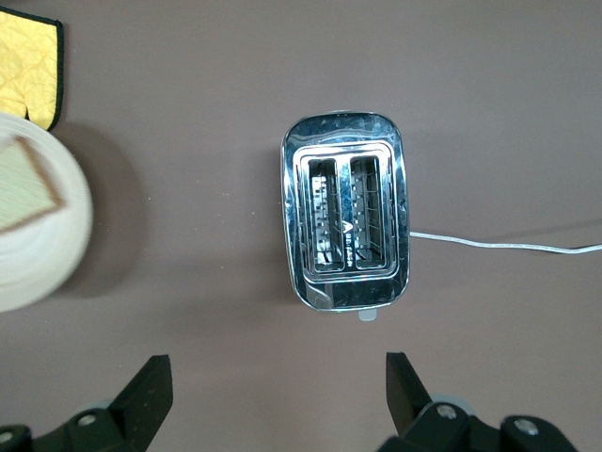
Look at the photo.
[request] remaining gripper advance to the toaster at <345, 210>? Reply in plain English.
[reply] The fingertips would draw even with the toaster at <345, 210> after a forward move of 29.1 centimeters.
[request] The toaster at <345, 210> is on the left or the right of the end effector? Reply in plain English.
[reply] Compared with the jaws, the toaster at <345, 210> is off to the right.
